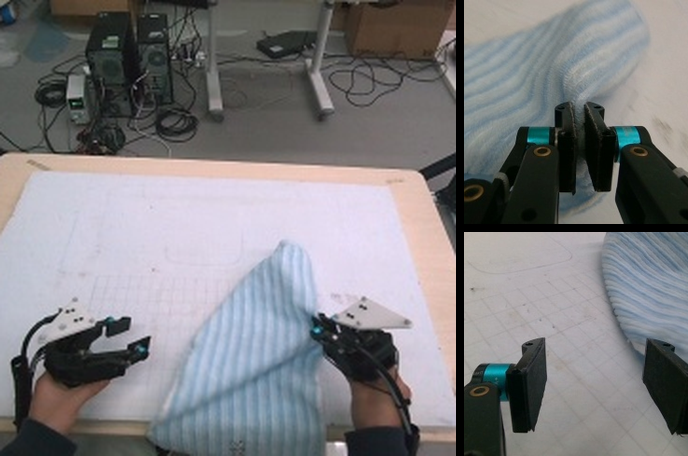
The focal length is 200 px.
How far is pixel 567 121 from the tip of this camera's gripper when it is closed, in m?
0.028

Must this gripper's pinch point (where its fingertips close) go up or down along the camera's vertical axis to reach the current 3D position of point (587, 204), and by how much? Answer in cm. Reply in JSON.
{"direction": "down", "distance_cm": 5.9}

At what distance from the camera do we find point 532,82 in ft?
0.574

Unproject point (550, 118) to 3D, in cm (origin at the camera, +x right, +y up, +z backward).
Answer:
(-2.0, -0.5, -15.1)

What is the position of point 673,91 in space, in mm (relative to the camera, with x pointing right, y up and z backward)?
(102, 22, -224)

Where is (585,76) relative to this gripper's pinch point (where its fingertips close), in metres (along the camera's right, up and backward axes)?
(0.008, 0.028, -0.012)

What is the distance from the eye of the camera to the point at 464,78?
178 mm

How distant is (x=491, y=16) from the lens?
0.255 metres

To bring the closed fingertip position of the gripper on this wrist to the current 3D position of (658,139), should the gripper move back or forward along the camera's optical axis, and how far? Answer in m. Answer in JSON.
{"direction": "forward", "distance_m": 0.073}

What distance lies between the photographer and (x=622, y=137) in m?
0.082

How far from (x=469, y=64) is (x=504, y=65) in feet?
0.117

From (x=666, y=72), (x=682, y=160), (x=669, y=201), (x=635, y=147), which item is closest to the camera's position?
(x=669, y=201)

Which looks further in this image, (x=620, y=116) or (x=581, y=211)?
(x=620, y=116)

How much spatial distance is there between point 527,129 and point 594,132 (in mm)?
28

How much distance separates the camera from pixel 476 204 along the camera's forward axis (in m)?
0.047

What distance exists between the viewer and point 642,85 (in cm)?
22.3

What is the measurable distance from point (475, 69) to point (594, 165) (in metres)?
0.159

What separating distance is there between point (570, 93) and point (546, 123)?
0.144 feet

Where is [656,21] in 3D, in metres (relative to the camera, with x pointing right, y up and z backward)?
(0.115, 0.131, -0.302)

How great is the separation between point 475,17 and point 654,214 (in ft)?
0.943

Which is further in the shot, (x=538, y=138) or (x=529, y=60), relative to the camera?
(x=529, y=60)

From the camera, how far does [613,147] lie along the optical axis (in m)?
0.078

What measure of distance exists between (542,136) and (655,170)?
4.2cm

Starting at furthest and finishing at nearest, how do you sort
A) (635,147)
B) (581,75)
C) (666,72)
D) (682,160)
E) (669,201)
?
1. (666,72)
2. (682,160)
3. (581,75)
4. (635,147)
5. (669,201)

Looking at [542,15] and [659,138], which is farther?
[542,15]

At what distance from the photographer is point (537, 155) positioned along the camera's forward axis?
66mm

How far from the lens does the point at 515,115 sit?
157 mm
